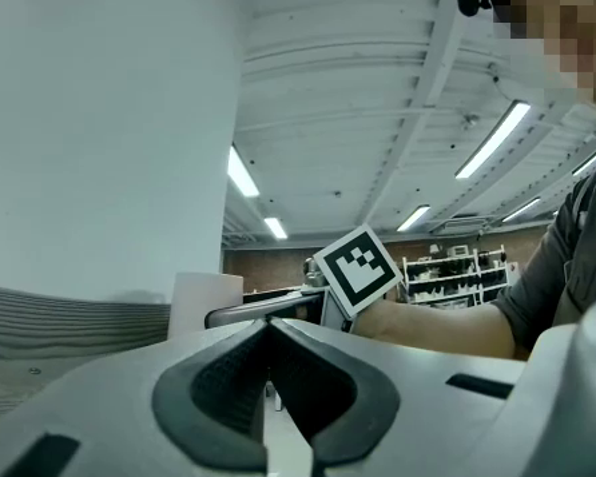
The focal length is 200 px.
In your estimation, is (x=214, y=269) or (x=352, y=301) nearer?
(x=352, y=301)

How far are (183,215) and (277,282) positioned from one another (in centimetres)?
474.7

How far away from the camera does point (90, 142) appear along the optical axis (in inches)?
5.10

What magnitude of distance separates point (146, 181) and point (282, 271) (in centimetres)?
481.4

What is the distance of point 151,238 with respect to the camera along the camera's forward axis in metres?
0.242

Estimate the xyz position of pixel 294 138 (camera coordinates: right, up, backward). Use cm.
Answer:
(-1.0, 108.8, -204.9)

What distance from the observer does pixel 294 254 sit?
499.5 cm

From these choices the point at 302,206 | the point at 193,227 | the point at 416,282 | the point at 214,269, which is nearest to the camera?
the point at 193,227

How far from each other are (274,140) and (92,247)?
220.5cm

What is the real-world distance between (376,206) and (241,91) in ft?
9.230

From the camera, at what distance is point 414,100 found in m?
1.512

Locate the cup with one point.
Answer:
(201, 301)

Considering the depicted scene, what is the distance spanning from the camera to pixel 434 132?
6.552ft

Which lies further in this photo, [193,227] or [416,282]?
[416,282]

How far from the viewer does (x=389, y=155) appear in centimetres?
239.6

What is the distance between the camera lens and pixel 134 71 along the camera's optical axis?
161 millimetres

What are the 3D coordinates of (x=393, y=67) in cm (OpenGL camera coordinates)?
(82.6, 132.0, -125.5)

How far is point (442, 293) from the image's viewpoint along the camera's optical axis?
4.355 m
